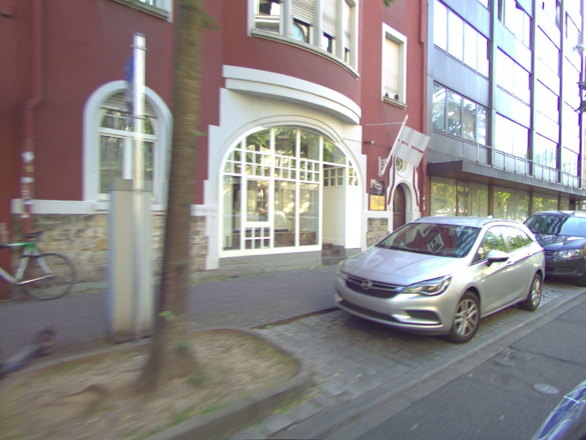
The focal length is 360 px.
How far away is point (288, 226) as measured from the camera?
1042 centimetres

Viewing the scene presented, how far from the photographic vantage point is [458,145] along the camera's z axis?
15.0m

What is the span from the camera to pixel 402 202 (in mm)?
12732

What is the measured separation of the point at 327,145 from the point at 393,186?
2878 mm

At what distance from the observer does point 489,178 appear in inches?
616

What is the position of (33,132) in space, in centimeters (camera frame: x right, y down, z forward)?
(-394, -128, 541)

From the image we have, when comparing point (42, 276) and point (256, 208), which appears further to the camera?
point (256, 208)

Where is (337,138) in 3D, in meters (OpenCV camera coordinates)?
(1.20, -2.15, 9.94)

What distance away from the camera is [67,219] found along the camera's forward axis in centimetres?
571

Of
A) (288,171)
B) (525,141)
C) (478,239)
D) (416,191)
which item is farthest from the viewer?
(525,141)

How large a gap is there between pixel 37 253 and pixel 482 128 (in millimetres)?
18436

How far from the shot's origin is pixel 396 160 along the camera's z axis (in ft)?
42.9

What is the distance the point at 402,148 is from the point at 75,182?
8367 millimetres

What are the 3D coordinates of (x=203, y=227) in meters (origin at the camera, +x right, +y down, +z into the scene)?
(-1.81, 0.14, 7.34)

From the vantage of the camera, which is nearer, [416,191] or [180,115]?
[180,115]

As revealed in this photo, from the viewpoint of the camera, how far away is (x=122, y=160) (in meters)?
6.46

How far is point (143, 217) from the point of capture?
6541 mm

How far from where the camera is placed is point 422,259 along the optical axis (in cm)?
467

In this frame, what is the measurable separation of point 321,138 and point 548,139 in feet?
69.0

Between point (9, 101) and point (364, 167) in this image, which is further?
point (364, 167)

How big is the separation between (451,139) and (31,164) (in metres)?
13.9

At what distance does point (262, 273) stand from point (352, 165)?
4.35m

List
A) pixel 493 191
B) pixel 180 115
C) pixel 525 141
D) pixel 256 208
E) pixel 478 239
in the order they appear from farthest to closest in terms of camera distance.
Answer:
1. pixel 525 141
2. pixel 493 191
3. pixel 256 208
4. pixel 478 239
5. pixel 180 115
